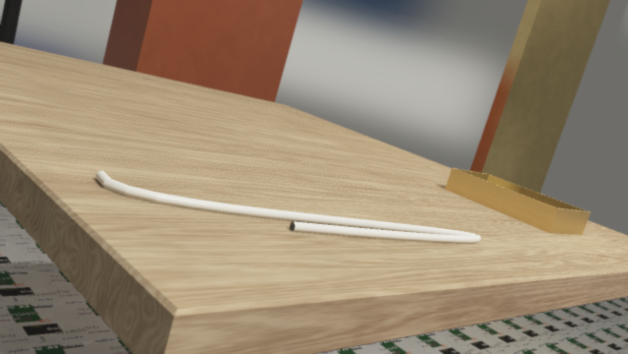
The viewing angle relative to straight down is 80 degrees.
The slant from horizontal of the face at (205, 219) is 0 degrees.
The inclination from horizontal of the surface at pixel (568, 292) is 90 degrees.
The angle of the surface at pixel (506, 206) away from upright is 0 degrees.
